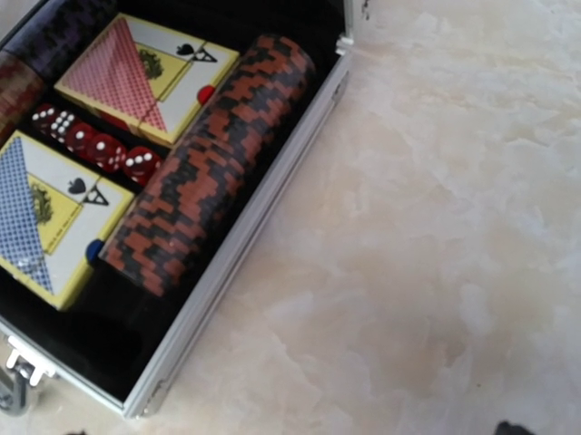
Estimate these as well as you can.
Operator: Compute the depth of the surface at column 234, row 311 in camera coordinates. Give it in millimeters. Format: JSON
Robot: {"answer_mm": 217}
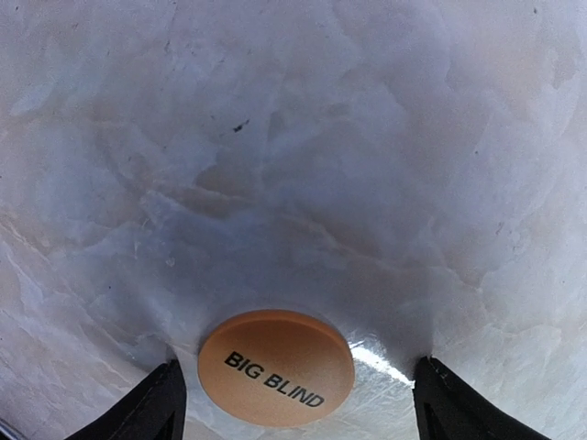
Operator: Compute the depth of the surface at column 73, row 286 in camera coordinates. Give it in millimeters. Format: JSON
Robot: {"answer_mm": 86}
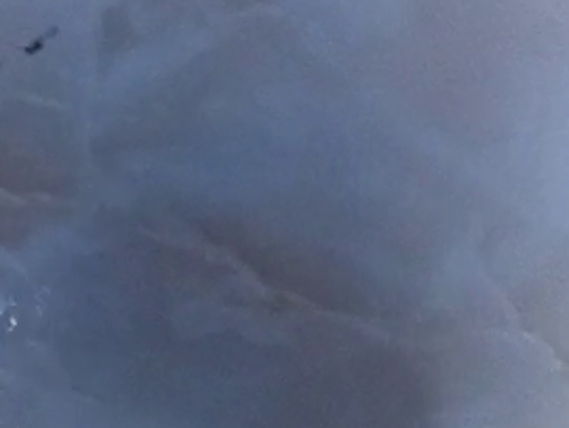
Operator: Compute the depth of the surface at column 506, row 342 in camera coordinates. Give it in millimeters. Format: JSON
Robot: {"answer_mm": 89}
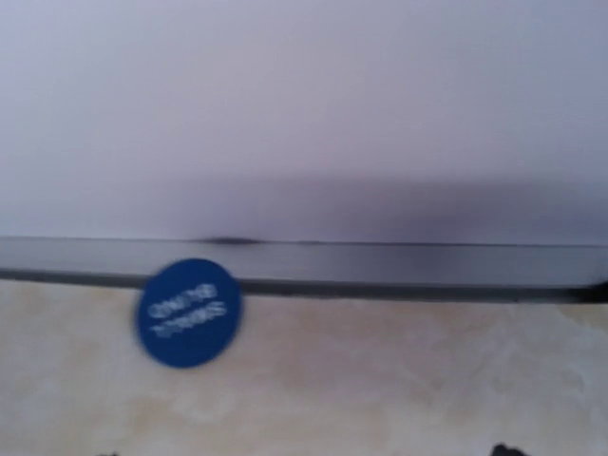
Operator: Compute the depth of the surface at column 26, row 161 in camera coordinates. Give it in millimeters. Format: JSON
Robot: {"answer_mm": 185}
